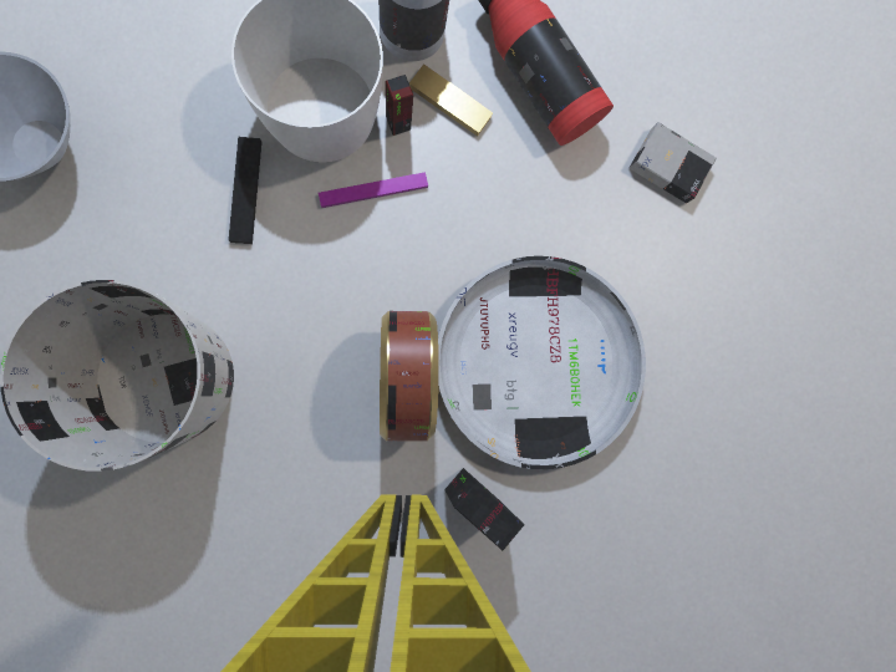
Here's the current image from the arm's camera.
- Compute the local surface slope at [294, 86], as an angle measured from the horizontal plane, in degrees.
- 0 degrees
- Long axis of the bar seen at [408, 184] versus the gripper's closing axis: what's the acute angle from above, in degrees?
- 13 degrees
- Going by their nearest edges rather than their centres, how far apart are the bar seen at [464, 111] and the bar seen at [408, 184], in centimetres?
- 5 cm
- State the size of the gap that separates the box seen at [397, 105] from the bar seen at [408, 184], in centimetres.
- 3 cm
